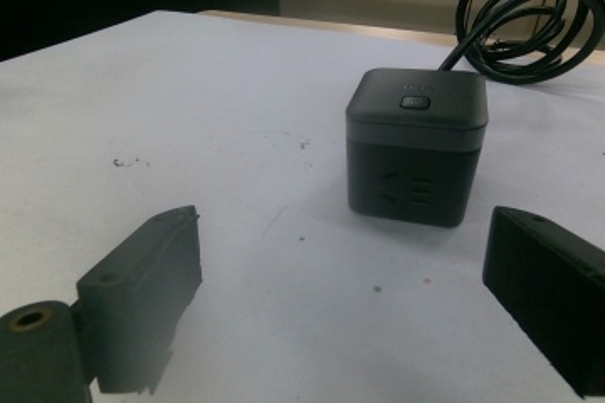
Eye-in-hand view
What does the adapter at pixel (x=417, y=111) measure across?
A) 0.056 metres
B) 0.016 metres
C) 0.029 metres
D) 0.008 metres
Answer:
A
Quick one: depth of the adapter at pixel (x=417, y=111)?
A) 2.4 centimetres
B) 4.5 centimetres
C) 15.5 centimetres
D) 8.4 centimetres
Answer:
C
